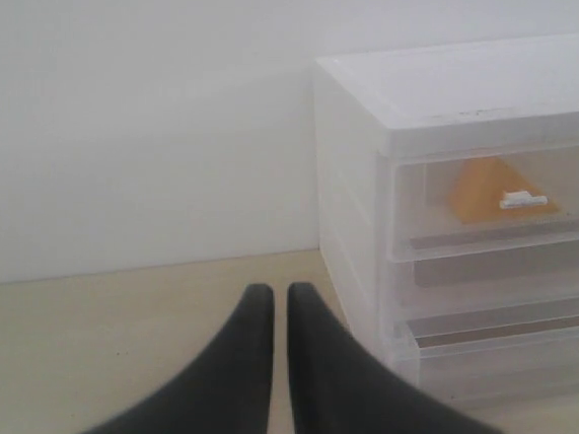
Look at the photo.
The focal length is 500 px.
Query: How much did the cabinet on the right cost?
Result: I can't tell what the cabinet cost from a photo.
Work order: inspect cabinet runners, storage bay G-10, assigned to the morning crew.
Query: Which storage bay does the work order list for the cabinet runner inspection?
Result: Bay G-10
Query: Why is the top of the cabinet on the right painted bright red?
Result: The top of the cabinet isn't red; it's white.
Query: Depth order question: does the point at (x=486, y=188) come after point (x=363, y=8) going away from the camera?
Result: no
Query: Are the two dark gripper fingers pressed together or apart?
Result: Slightly apart
